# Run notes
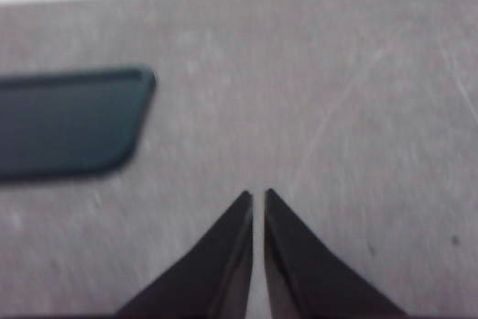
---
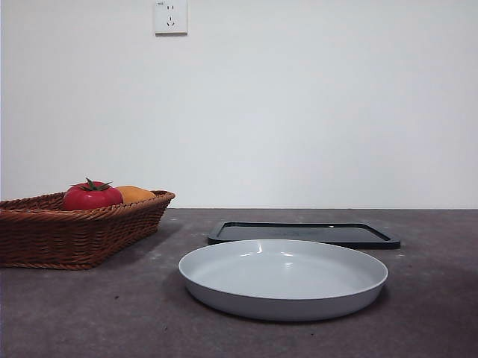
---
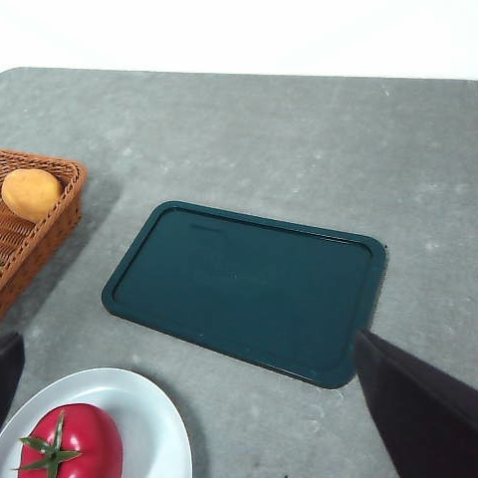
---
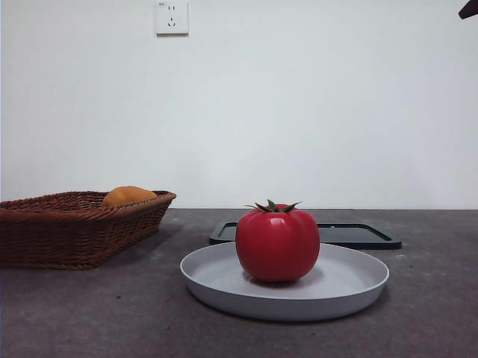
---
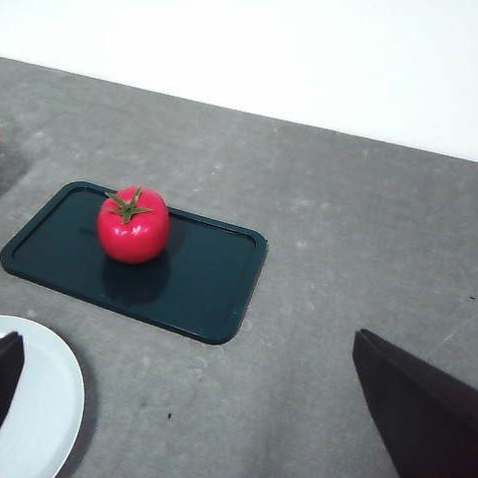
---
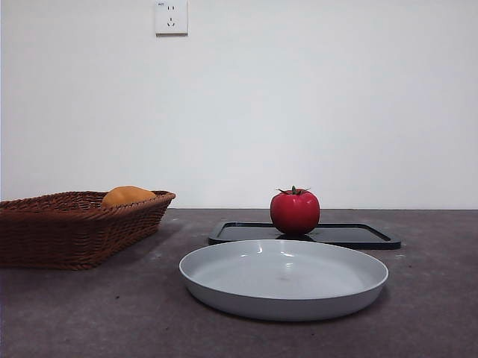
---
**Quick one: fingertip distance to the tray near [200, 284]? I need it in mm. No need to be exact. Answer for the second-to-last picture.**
356

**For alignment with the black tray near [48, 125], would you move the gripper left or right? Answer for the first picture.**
left

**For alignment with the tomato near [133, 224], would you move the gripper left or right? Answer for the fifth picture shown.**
left

